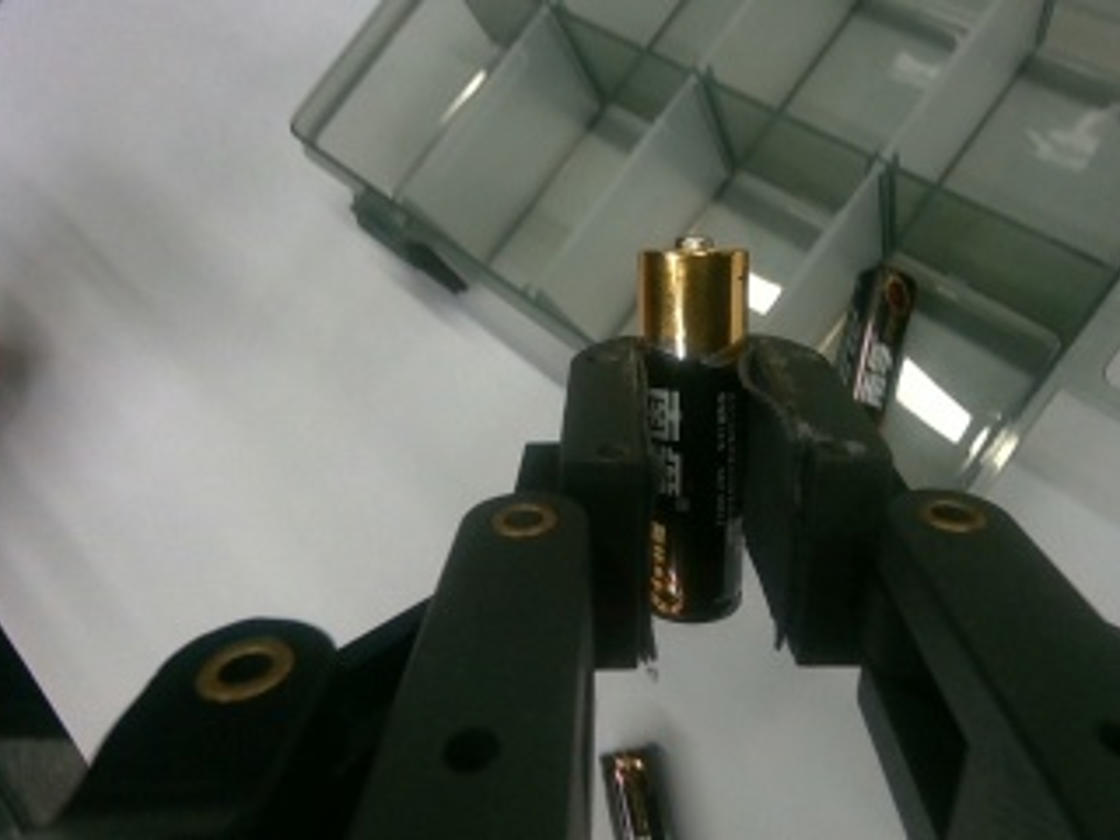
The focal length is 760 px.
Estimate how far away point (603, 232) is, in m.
0.17
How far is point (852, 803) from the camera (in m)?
0.16
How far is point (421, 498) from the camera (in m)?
0.21
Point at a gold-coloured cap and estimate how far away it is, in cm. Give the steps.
Pixel: (691, 278)
Opposite edges: (693, 239), (693, 355)
Size in pixels = 355 − 239 = 116 px
Actual size ≈ 1.3 cm
Distance from the camera = focal length × actual size / size in pixels = 760 × 1.3 / 116 = 8.5 cm
